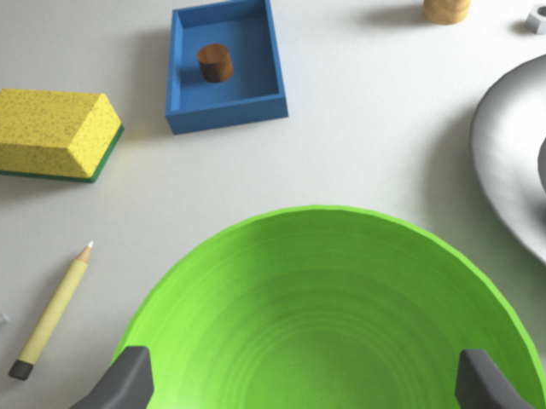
Which one is closer up, the bowl @ (326,318) or the tray @ (246,63)?
the bowl
Is the cylinder @ (215,63) nearer to the point the photo was taken from than point (202,339)?
nope
Depth reading at the sponge @ (45,135)?
~12.6 inches
For this image, determine the depth of the pen @ (49,317).
~10.6 inches
In terms of depth, which comes first from the camera: point (11,15) or point (228,344)?
point (228,344)
